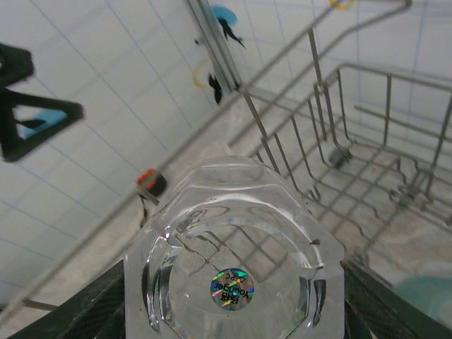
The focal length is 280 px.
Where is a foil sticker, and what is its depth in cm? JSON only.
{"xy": [233, 285], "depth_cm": 9.3}
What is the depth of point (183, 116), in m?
0.674
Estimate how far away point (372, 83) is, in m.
0.412
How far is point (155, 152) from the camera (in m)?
0.669
